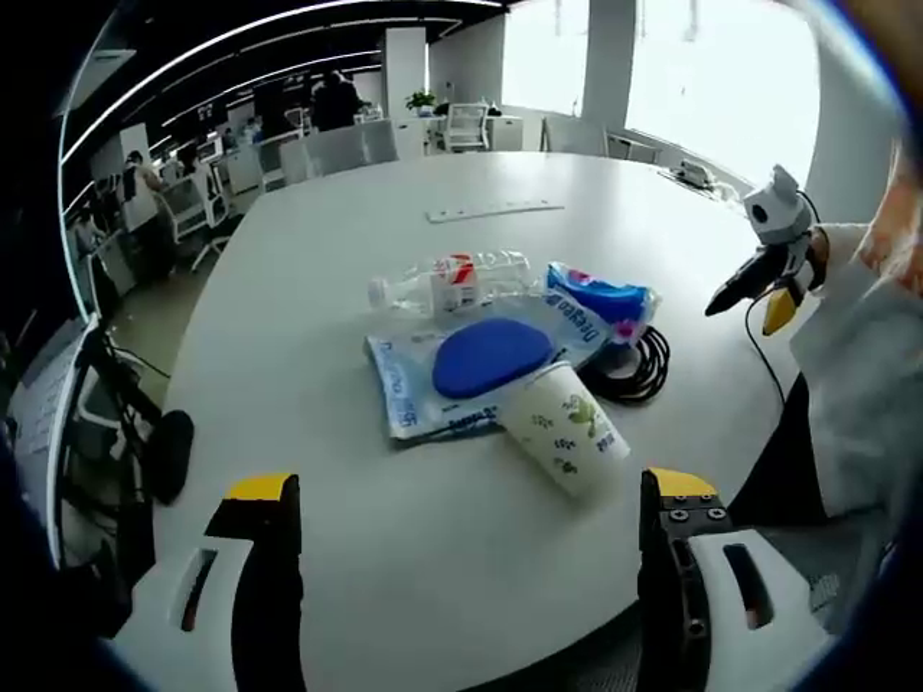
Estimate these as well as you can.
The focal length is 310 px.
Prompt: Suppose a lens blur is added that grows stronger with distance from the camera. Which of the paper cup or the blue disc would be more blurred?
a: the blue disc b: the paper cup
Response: a

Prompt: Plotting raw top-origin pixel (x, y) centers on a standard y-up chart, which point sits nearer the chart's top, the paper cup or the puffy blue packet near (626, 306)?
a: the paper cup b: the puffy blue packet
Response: a

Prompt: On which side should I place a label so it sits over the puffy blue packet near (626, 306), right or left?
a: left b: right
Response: b

